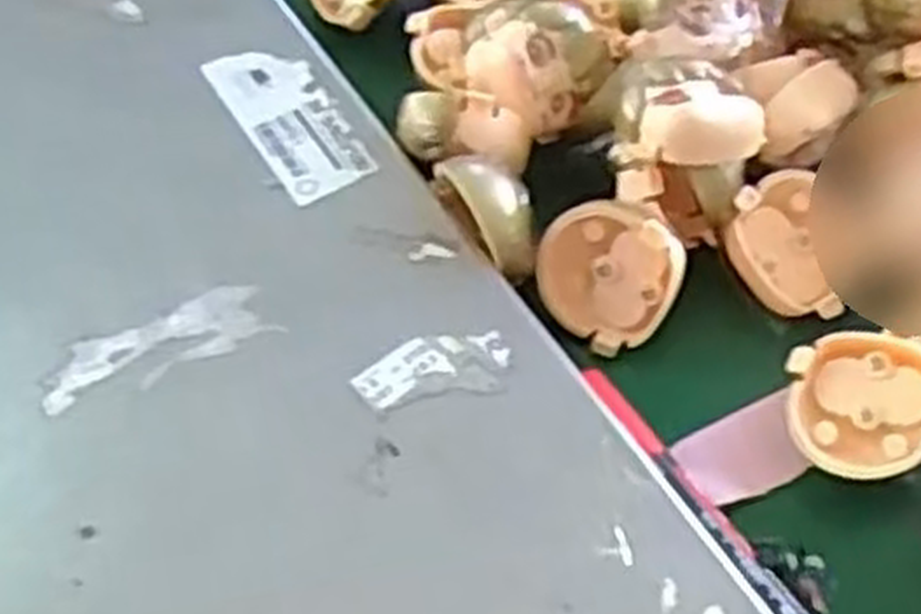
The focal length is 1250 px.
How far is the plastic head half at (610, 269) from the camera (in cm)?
42.3
